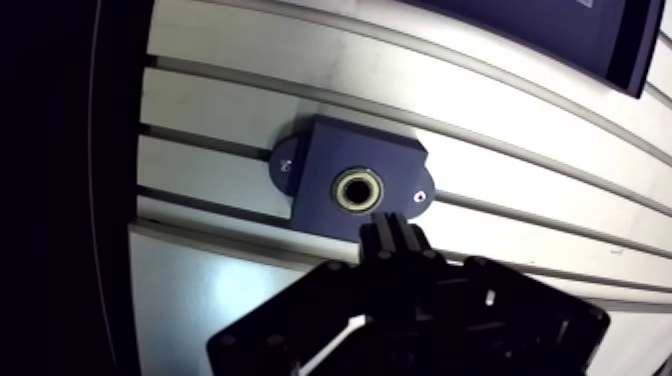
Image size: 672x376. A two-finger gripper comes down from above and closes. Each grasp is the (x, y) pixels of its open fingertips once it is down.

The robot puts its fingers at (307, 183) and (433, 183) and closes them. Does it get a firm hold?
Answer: No

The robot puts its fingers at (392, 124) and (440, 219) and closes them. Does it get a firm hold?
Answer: No

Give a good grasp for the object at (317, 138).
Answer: [[354, 234], [365, 115]]

